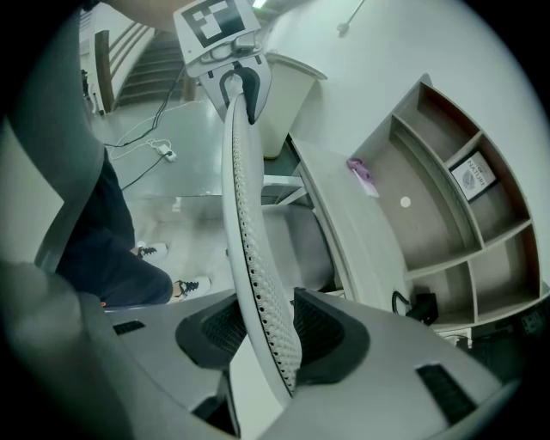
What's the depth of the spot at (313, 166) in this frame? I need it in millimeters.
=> 458mm
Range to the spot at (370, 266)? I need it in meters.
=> 0.33m
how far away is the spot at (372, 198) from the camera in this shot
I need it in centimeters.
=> 54cm
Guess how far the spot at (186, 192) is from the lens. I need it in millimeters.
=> 710mm
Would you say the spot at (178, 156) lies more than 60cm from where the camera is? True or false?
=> true
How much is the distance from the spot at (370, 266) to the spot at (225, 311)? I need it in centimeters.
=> 43cm
